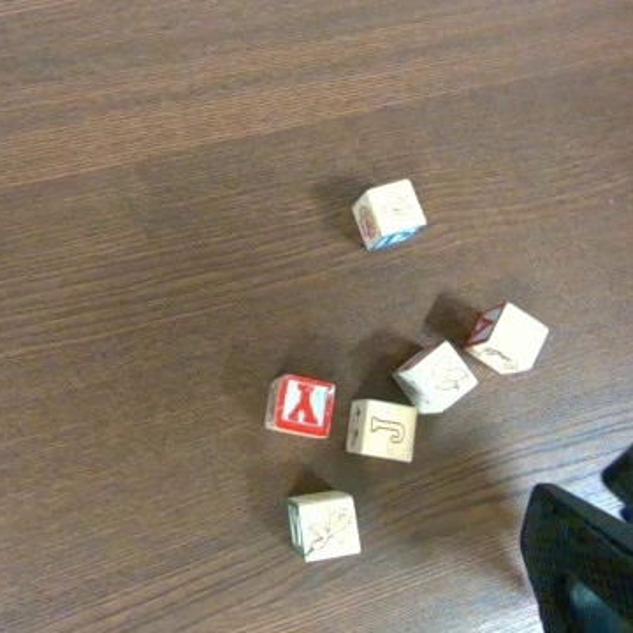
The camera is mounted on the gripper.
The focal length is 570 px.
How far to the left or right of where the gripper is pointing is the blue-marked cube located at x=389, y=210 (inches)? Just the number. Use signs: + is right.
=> 3.3
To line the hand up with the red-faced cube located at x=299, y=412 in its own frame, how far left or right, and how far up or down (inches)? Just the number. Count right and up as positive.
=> (1.1, -4.4)
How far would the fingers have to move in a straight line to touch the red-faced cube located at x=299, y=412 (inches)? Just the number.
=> 8.6
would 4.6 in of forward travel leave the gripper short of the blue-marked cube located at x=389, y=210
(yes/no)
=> Yes.
